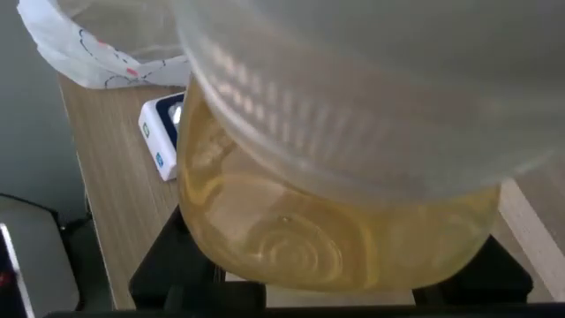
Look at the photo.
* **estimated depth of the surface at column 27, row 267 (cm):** 68.4
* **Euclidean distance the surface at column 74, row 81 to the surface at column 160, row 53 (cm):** 12.7
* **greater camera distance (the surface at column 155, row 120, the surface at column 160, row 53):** surface at column 160, row 53
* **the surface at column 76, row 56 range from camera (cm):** 35.5
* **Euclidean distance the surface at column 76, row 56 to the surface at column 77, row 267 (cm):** 71.9
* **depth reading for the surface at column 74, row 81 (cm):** 38.5
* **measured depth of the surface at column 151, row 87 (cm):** 43.9
